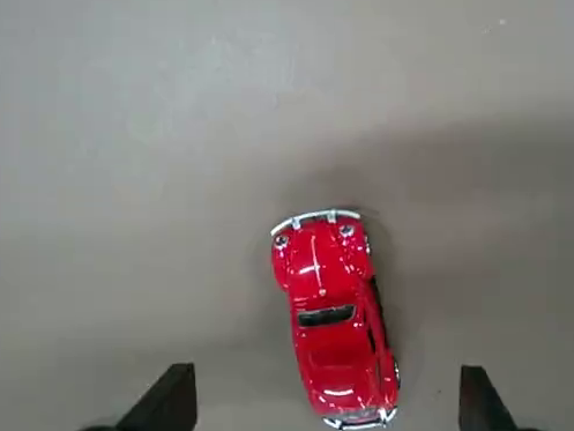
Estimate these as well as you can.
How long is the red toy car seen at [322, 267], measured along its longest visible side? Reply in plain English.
The maximum extent of the red toy car seen at [322, 267] is roughly 11.3 centimetres.

